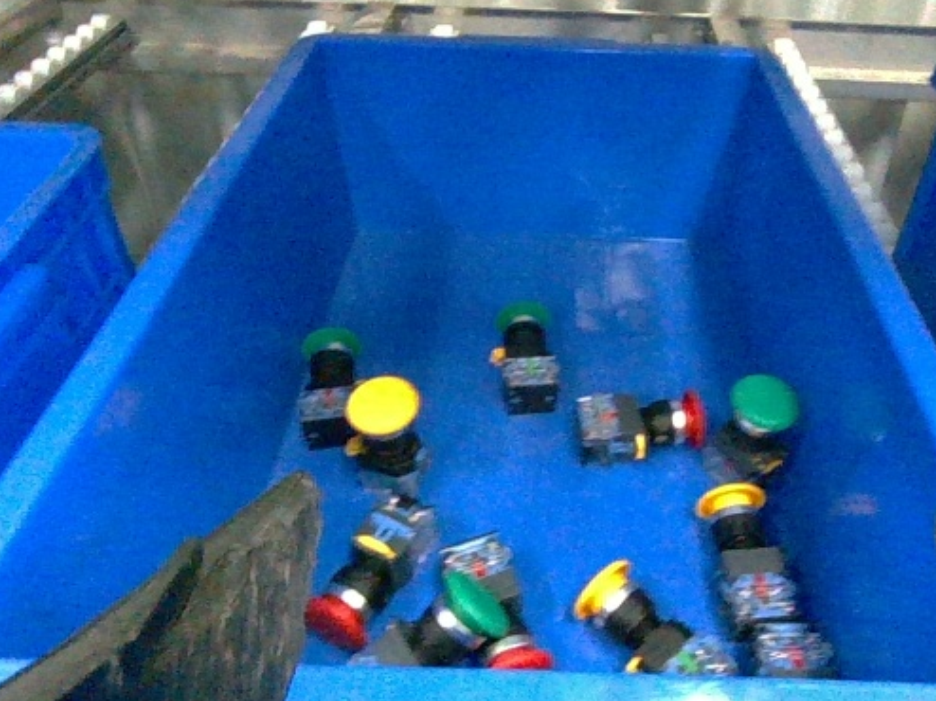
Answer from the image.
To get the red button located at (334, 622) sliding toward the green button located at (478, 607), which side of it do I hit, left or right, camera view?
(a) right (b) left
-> b
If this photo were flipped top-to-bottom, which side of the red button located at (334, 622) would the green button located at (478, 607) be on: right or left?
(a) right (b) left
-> a
